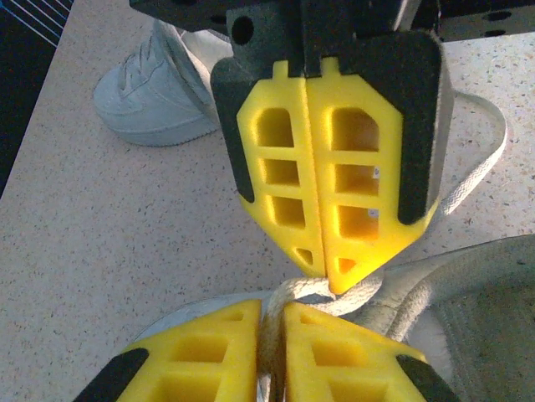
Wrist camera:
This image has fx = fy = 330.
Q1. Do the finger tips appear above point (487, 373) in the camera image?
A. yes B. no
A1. A. yes

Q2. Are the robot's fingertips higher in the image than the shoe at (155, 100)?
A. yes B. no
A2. B. no

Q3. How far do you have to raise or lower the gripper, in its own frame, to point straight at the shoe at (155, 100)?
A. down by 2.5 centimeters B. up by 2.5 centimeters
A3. B. up by 2.5 centimeters

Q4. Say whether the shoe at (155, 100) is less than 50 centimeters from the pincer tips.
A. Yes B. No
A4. A. Yes

